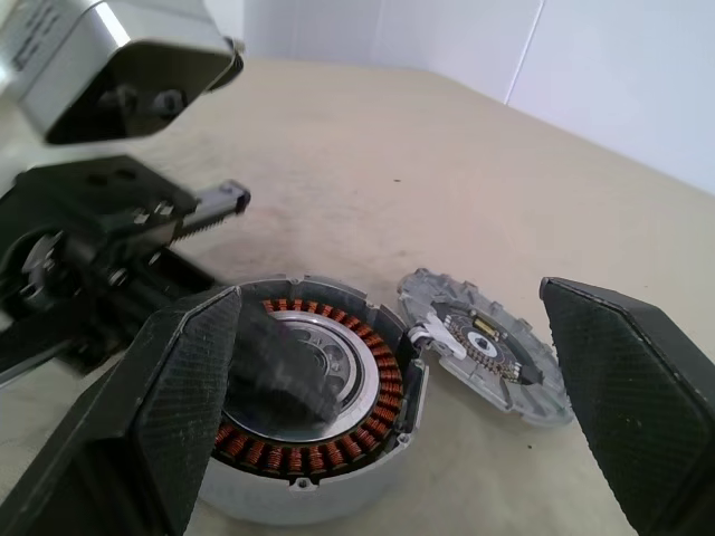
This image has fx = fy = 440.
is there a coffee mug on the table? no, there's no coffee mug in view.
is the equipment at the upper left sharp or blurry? mostly blurry
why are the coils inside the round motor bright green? they aren't green, they're a coppery orange.
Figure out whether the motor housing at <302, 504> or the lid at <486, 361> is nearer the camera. Pretty sure it's the motor housing.
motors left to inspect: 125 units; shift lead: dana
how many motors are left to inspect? 125 units
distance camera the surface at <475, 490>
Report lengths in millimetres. Its depth is about 155 mm.
